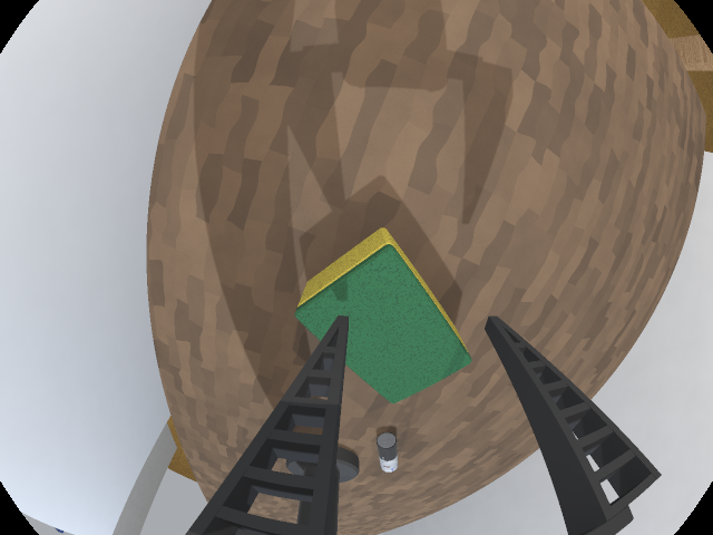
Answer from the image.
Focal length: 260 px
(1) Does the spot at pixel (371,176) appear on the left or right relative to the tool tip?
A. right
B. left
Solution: B.
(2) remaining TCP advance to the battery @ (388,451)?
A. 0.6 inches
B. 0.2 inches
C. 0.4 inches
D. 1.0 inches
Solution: D.
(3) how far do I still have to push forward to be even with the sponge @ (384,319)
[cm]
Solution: 1.2 centimeters
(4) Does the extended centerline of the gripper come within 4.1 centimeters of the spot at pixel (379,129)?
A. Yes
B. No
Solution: B.
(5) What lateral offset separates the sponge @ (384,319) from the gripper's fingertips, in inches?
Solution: Left 0.6 inches
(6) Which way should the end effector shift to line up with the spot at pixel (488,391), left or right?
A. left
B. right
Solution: B.
